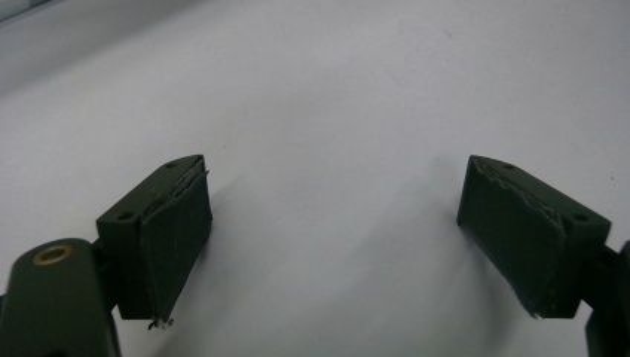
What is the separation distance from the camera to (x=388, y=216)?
0.344ft

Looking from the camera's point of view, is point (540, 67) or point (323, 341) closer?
point (323, 341)

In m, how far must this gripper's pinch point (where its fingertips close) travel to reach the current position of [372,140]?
0.021

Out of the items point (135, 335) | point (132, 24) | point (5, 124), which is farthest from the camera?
point (132, 24)

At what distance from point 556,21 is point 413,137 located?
9.9 cm

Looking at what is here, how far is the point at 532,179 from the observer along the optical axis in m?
0.075

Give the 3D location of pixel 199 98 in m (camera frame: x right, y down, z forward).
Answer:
(-0.045, -0.031, 0.124)

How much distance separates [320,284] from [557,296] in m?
0.057

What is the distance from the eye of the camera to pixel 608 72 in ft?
0.441

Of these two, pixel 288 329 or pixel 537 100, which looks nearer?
pixel 288 329

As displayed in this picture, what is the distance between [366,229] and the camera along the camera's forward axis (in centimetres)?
10.3

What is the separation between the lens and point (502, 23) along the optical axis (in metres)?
0.147

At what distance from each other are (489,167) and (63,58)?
164 mm

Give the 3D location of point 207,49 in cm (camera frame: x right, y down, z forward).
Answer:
(-4.6, -5.4, 13.6)

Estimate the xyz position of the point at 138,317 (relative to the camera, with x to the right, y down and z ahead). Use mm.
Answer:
(-35, 28, 64)

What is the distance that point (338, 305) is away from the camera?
93mm

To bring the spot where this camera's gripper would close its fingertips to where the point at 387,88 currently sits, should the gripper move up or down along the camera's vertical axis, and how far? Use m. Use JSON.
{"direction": "up", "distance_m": 0.031}

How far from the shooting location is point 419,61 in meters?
0.135

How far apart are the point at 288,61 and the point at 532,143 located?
3.90 inches

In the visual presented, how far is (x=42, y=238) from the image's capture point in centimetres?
10.0

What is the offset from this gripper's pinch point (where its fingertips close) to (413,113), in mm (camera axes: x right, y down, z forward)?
(33, -20, 15)

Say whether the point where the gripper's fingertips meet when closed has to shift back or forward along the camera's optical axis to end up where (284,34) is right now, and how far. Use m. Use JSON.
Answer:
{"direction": "forward", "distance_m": 0.033}

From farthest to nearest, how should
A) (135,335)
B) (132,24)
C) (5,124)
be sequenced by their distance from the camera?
(132,24), (5,124), (135,335)

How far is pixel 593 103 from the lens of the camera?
5.01 inches

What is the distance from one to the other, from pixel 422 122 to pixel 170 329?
107 mm

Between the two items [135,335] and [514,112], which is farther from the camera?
[514,112]

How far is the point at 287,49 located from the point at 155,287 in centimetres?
10.8
